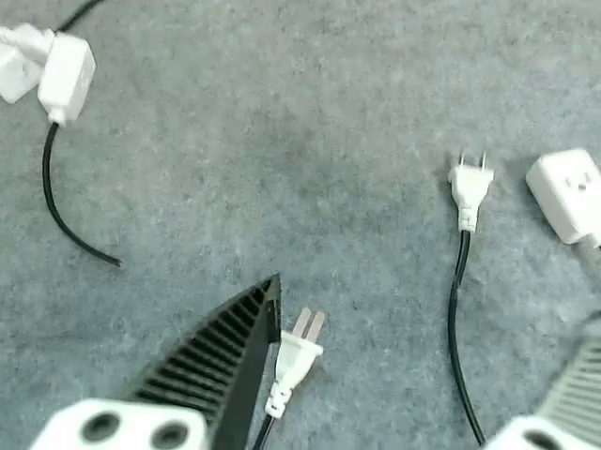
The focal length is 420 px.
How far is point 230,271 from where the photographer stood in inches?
9.47

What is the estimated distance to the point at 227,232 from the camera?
0.824ft

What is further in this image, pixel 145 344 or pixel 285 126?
pixel 285 126

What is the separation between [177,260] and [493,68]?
0.814 ft

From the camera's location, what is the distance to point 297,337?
0.684 ft

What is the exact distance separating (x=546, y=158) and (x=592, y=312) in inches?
3.42

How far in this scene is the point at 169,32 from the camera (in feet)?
1.06

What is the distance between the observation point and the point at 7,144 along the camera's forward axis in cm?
28.5

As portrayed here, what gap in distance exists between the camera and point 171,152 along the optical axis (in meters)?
0.28

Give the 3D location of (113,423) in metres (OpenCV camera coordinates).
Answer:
(-0.032, 0.034, 0.073)

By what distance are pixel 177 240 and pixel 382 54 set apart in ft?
0.64

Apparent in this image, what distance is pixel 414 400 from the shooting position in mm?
209

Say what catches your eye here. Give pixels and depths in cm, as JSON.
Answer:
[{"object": "outlet", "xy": [569, 191], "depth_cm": 23.1}]

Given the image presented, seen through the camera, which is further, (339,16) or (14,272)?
(339,16)

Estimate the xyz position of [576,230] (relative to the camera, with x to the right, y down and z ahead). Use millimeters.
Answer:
(147, 3, 226)

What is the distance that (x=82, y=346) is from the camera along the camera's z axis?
0.742ft

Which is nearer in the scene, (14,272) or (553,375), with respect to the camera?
(553,375)

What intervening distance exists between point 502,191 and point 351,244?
3.85 inches
